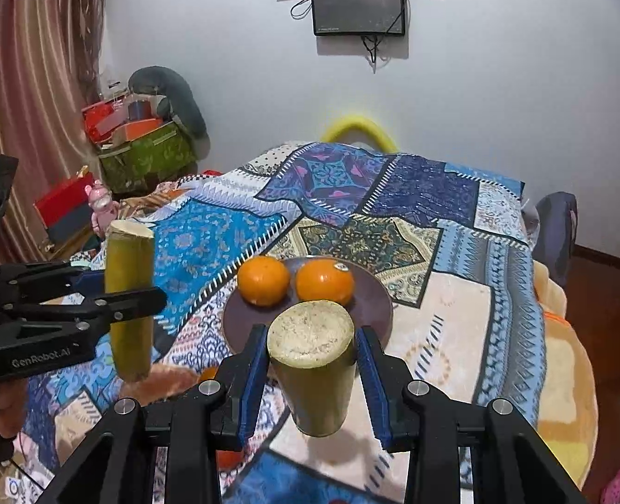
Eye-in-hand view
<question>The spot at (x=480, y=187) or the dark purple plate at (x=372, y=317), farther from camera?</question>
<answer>The spot at (x=480, y=187).</answer>
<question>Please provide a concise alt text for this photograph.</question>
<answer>Black robotic grippers hold pale yellow-green cylindrical objects above a patchwork-patterned cloth with orange fruit on a plate.</answer>
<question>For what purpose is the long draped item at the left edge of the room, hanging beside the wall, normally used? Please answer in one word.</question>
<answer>Shading</answer>
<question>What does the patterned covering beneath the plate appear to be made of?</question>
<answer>The patterned covering appears to be made of fabric.</answer>
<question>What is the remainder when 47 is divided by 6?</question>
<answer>The remainder is 5.</answer>
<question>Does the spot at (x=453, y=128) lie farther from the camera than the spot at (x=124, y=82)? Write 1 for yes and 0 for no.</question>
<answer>0</answer>
